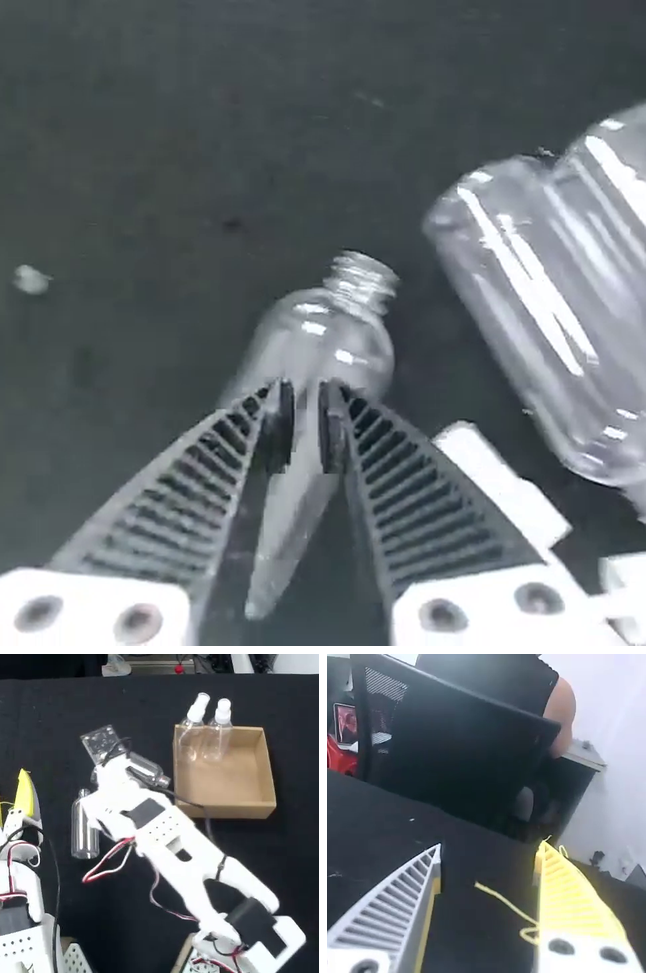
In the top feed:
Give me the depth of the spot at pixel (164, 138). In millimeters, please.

Estimated at 244 mm.

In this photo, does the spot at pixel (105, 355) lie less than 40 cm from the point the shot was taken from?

Yes.

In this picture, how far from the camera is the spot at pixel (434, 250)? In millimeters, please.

Close to 216 mm.

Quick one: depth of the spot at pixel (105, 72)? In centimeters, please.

Roughly 25.4 cm.

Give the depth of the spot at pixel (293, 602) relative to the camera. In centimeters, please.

Approximately 20.4 cm.

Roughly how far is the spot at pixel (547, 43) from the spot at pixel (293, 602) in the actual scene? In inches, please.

About 8.6 in.

